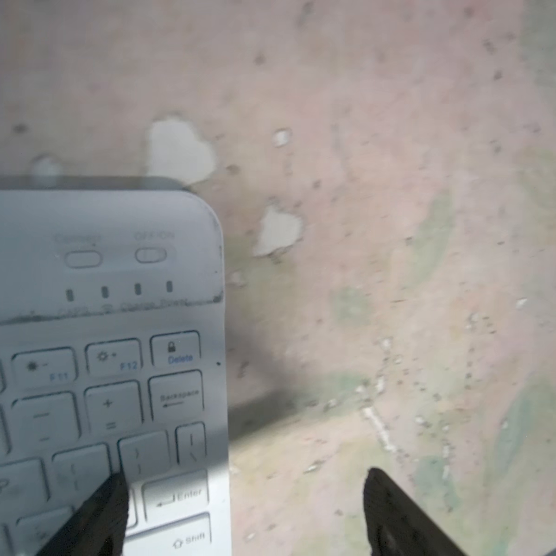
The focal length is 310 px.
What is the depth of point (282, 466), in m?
0.116
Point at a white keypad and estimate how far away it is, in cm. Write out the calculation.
Pixel: (112, 402)
Opposite edges: (110, 384), (118, 432)
Size in pixels = √((118 − 110)² + (432 − 384)²) = 49 px
True size ≈ 1.3 cm
Distance = focal length × true size ÷ size in pixels = 310 × 1.3 ÷ 49 = 8.2 cm
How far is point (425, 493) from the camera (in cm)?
14.8
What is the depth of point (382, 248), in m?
0.107
